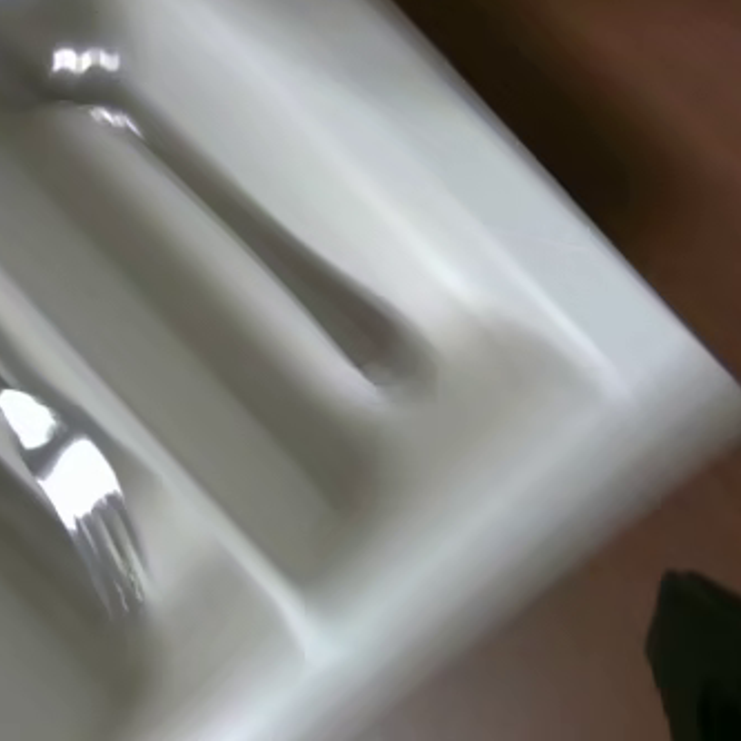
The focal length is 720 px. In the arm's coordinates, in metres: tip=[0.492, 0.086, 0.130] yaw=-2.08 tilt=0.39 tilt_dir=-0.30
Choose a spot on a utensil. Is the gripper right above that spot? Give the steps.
Utensil: at (16, 3)
Spot straight below the gripper: (336, 427)
Gap right in the image ≈ -0.103 m
Gap up in the image ≈ 0.136 m
Image right, in the arm's axes = (cos(yaw), sin(yaw)) = (cos(-2.08), sin(-2.08)) = (-0.487, -0.873)
Image up, in the arm's axes = (-sin(yaw), cos(yaw)) = (0.873, -0.487)
Move = gap right × image right + gap up × image up = -0.103 × (-0.487, -0.873) + 0.136 × (0.873, -0.487) = (0.169, 0.024) m
New position = tip + move = (0.492, 0.086) + (0.169, 0.024) = (0.661, 0.110) m
Distance to move = √(0.169² + 0.024²) = 0.171 m
Lined up (within 0.02 m)? 0.171 ≥ 0.02, so no
